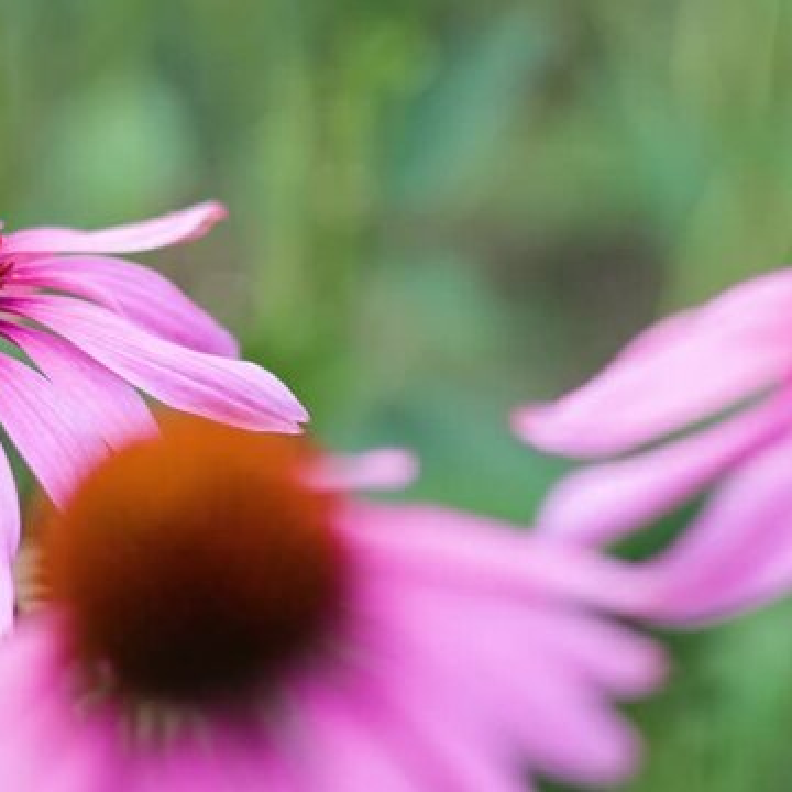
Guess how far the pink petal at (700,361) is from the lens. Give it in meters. Looks like 0.322m.
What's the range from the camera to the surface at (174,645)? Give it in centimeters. 30.1cm, roughly.
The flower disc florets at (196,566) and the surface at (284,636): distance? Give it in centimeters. It's about 1.2cm.
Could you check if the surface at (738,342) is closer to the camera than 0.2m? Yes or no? no
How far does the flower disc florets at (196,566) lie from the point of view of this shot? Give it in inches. Roughly 11.9in from the viewpoint.
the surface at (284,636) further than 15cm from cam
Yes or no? yes
